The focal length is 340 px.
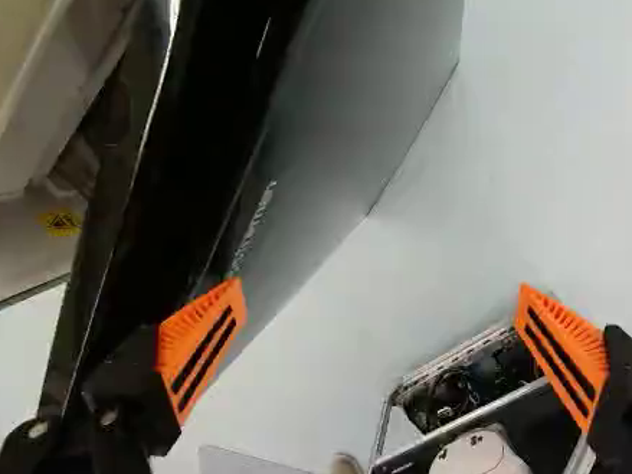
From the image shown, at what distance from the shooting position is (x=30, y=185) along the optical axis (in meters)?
0.37

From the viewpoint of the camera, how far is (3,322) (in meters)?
1.68

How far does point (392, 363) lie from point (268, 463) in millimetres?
670

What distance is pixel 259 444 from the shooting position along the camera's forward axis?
4.417 ft

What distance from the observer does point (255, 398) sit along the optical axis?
1.29 metres

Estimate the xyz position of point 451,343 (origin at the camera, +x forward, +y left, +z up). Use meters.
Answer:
(0.952, -0.387, -0.307)

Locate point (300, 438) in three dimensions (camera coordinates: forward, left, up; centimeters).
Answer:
(126.9, 4.6, -69.8)

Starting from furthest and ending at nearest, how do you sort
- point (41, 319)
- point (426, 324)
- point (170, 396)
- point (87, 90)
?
point (41, 319) > point (426, 324) > point (87, 90) > point (170, 396)

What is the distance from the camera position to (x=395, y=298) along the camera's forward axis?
3.216 ft

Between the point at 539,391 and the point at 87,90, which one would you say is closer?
the point at 87,90

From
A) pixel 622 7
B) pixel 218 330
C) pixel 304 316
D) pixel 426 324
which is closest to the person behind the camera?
pixel 218 330

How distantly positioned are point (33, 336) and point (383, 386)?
57.08 inches

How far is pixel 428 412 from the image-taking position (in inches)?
35.18

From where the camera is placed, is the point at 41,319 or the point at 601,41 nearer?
the point at 601,41

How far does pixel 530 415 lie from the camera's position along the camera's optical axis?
0.60 m

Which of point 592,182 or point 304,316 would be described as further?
point 304,316

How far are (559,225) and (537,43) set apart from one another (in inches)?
16.81

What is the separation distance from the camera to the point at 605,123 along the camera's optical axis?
65.3 cm

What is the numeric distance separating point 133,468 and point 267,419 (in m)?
1.33

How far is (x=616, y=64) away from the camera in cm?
61.3

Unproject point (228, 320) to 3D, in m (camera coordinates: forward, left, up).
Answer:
(0.177, 0.040, -0.039)

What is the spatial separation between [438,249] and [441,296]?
135mm

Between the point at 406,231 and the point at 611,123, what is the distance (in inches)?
21.32
